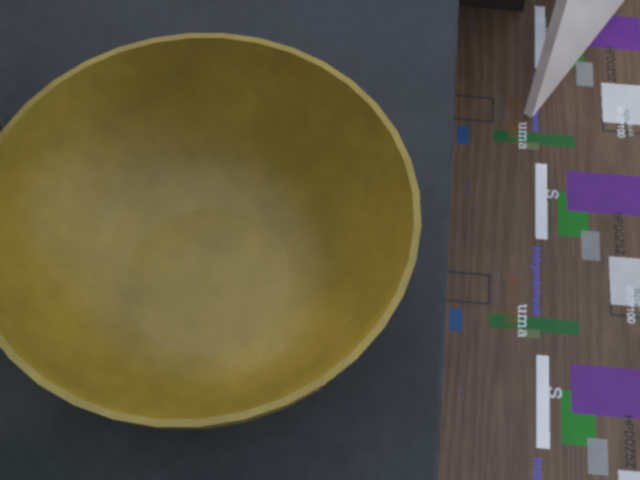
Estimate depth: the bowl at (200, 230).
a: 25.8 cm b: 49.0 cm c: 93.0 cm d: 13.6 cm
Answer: b: 49.0 cm
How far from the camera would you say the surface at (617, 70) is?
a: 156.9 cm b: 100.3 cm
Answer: a: 156.9 cm
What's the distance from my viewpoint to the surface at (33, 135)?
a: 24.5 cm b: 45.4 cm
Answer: b: 45.4 cm
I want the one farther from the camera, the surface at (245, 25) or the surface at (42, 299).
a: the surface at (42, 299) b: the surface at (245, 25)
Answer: b: the surface at (245, 25)
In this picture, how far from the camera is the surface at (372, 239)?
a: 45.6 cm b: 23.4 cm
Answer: a: 45.6 cm
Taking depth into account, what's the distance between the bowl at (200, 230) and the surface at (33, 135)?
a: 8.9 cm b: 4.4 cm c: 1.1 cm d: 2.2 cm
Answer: a: 8.9 cm
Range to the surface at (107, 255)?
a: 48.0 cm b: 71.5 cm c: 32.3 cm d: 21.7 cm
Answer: a: 48.0 cm
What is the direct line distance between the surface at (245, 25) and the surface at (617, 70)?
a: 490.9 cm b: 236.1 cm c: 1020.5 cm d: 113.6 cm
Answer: d: 113.6 cm
